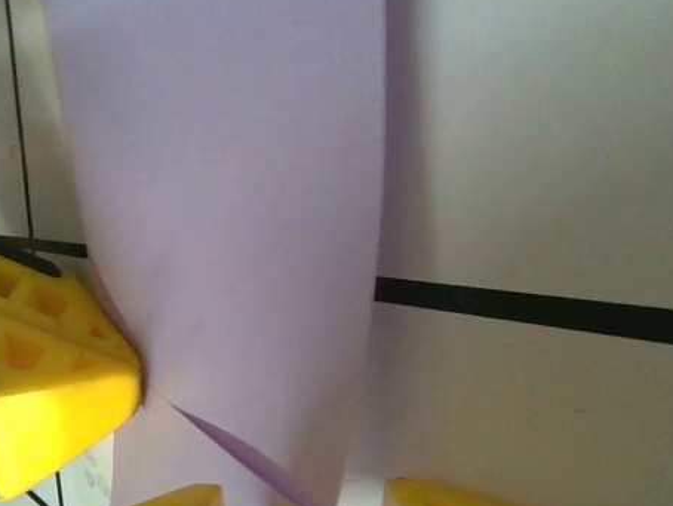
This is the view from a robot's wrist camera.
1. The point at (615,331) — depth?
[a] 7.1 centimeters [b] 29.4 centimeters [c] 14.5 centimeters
a
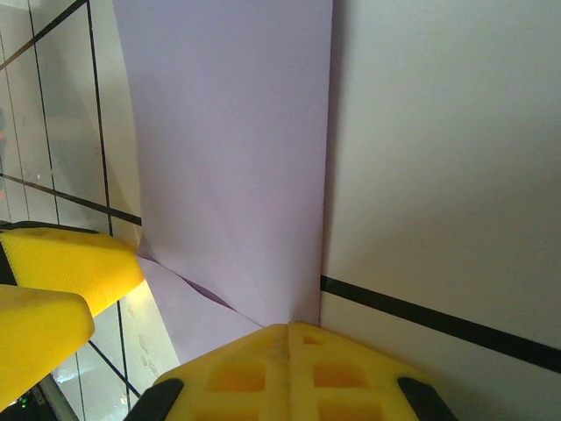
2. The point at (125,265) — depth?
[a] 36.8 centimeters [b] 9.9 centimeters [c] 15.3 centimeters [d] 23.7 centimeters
c
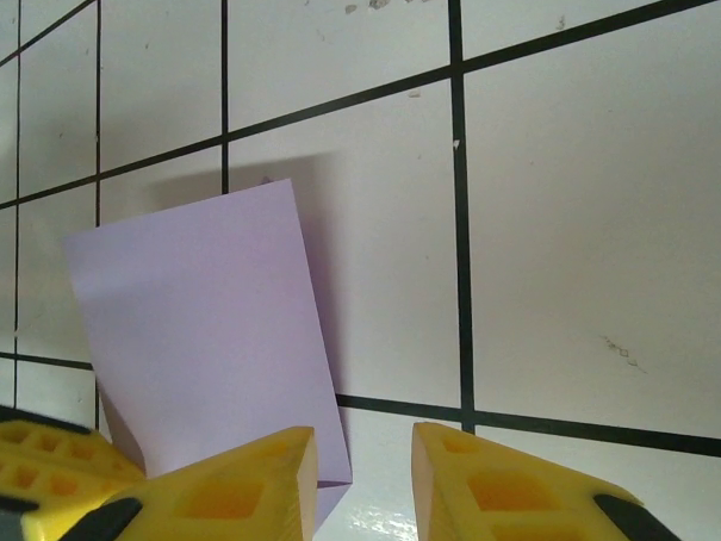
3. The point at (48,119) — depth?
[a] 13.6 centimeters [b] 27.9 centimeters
b
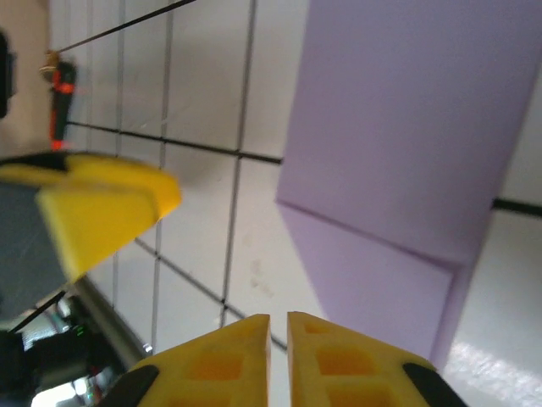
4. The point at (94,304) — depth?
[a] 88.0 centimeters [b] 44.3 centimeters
b
